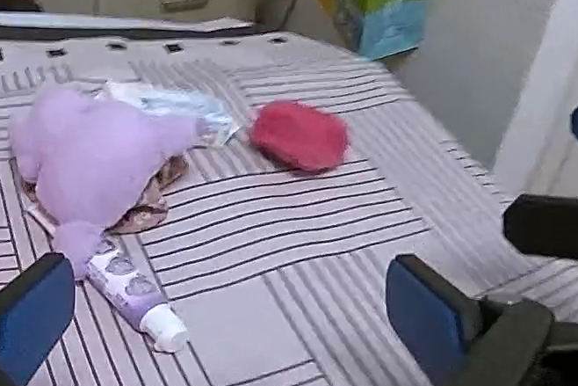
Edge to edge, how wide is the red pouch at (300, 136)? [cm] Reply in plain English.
Measured across, the red pouch at (300, 136) comes to 4.1 centimetres.
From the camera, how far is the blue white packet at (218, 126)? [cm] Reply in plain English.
The blue white packet at (218, 126) lies at roughly 43.4 centimetres from the camera.
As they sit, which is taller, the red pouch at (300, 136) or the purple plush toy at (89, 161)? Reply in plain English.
Of the red pouch at (300, 136) and the purple plush toy at (89, 161), the purple plush toy is taller.
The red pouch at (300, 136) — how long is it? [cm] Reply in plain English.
In real life, the red pouch at (300, 136) is about 6.3 centimetres long.
